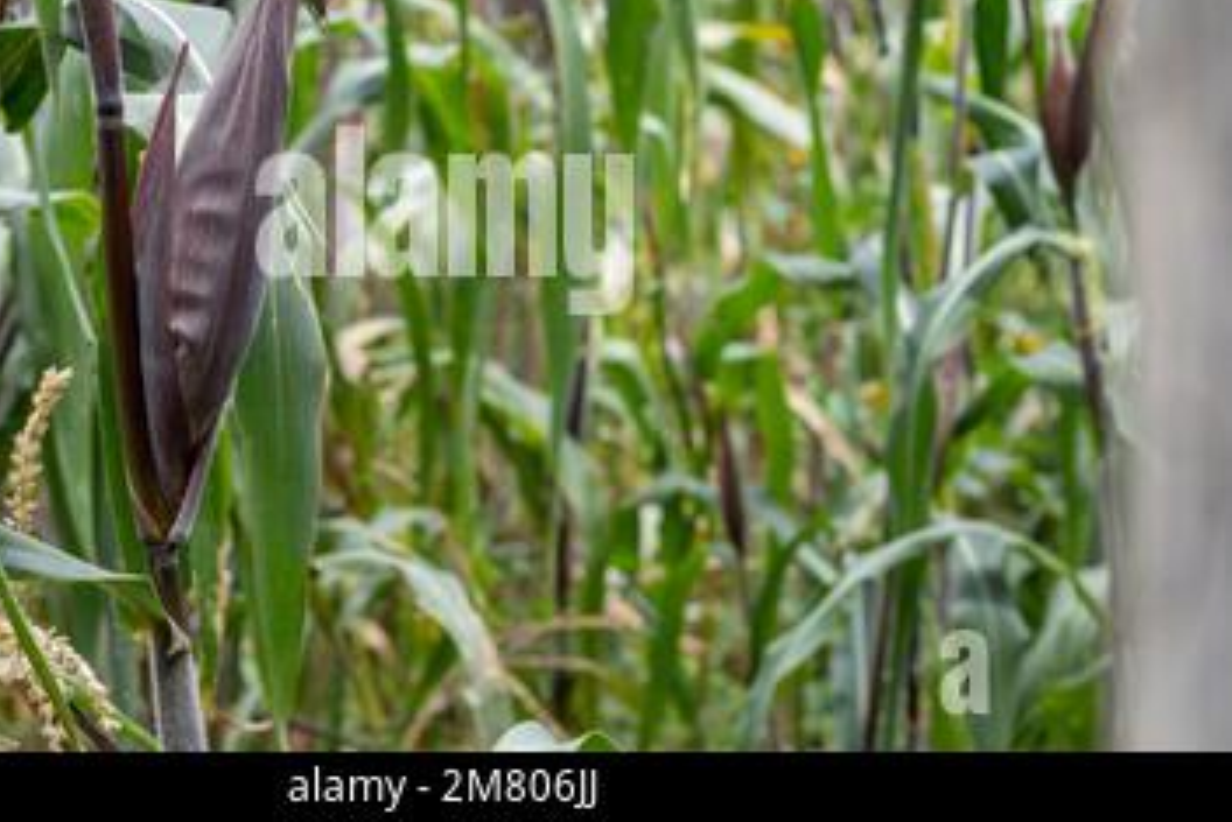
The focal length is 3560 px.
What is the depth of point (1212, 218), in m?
0.85
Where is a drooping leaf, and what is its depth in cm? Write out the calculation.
Location: (281, 480)
Opposite edges: (278, 718), (285, 278)
Size in pixels = √((285 − 278)² + (718 − 278)²) = 440 px
Actual size ≈ 18.3 cm
Depth = focal length × actual size / size in pixels = 3560 × 18.3 / 440 = 148.1 cm
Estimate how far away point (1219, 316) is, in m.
0.84
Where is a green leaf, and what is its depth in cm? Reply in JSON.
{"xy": [568, 96], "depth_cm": 191.4}
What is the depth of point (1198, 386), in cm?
84.8
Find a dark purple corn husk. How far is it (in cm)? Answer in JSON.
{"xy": [218, 218], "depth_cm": 138.9}
